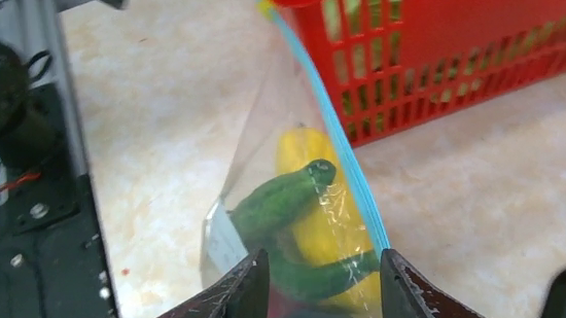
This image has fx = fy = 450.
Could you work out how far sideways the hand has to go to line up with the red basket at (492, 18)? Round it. 13 cm to the right, more or less.
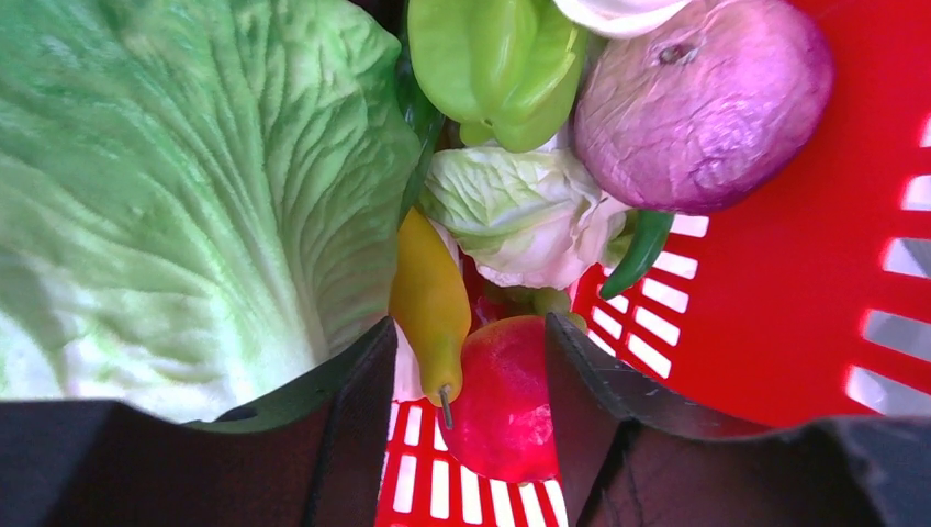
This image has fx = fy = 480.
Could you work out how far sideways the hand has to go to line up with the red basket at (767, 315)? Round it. 10 cm to the right, more or less.
